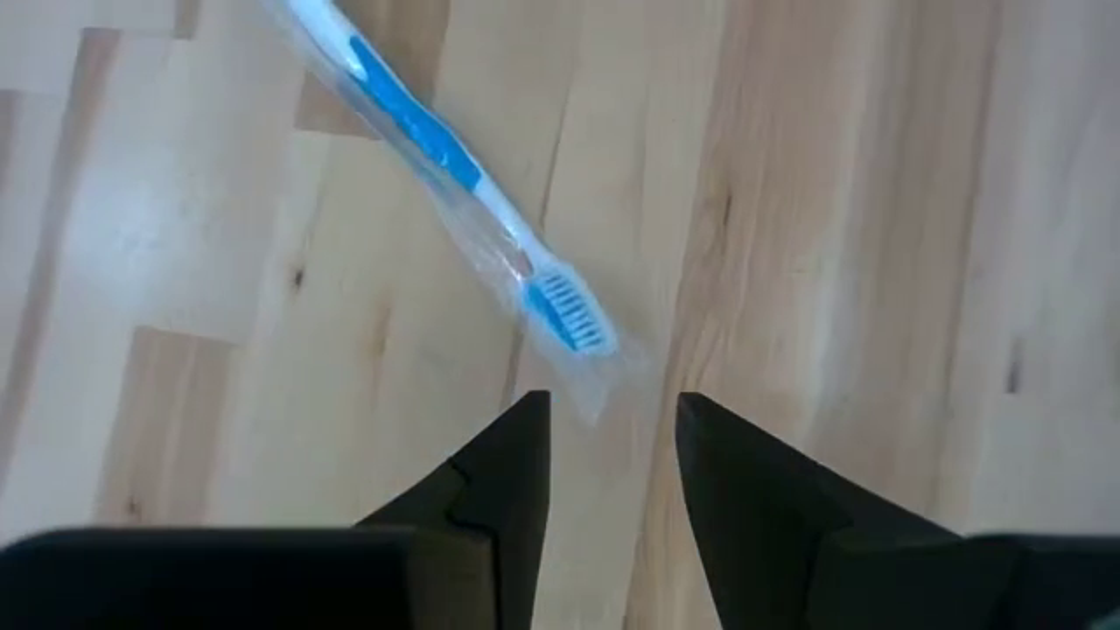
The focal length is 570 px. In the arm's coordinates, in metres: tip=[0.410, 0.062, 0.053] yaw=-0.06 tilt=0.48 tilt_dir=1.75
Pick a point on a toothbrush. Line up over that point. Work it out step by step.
Toothbrush: pixel (557, 298)
Where the gripper would land: (619, 401)
Error right in the picture ≈ -0.017 m
Error up in the picture ≈ 0.030 m
Picture right, in the arm's axes = (cos(yaw), sin(yaw)) = (cos(-0.06), sin(-0.06)) = (0.998, -0.060)
Picture up, in the arm's axes = (-sin(yaw), cos(yaw)) = (0.060, 0.998)
Move = error right × picture right + error up × picture up = -0.017 × (0.998, -0.060) + 0.030 × (0.060, 0.998) = (-0.015, 0.031) m
Target = tip + move = (0.410, 0.062) + (-0.015, 0.031) = (0.395, 0.093) m
Length of the move = √((-0.015)² + 0.031²) = 0.034 m
Lined up before moving (within 0.02 m)? 0.034 ≥ 0.02, so no
